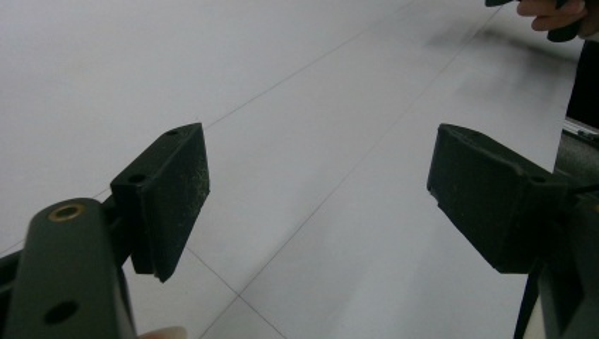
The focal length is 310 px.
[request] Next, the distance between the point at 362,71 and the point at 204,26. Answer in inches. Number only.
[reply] 6.0
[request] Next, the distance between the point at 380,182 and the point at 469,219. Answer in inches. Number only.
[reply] 3.9
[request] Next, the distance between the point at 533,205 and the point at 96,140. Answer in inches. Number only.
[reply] 8.0
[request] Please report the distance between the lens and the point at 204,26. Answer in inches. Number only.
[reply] 11.2
